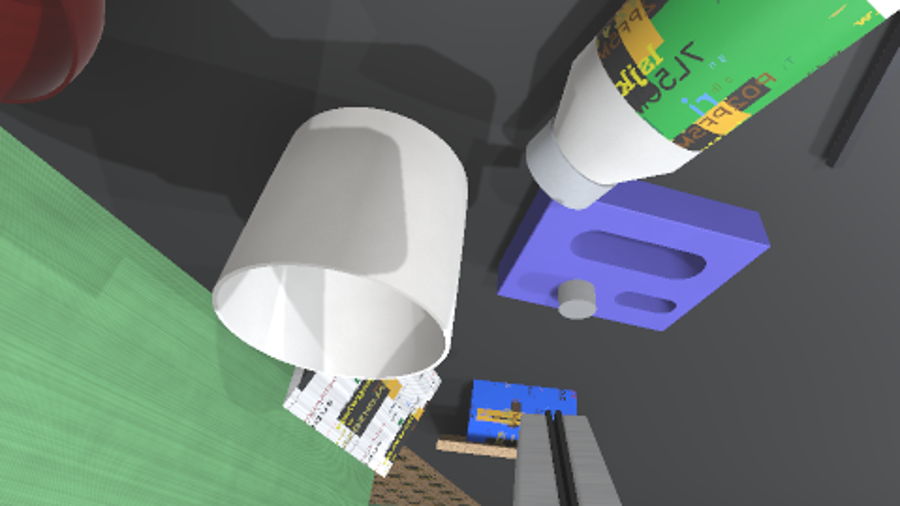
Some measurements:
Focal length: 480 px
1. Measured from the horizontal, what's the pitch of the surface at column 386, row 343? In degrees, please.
90°.
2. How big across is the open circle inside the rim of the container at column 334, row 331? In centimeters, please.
7.7 cm.
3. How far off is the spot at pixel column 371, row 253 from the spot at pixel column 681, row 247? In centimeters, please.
12.8 cm.
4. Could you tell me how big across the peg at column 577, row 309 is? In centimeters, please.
1.7 cm.
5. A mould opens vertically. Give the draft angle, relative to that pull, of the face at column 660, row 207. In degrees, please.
1°.
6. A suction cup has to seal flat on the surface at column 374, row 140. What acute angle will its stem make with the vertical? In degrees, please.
89°.
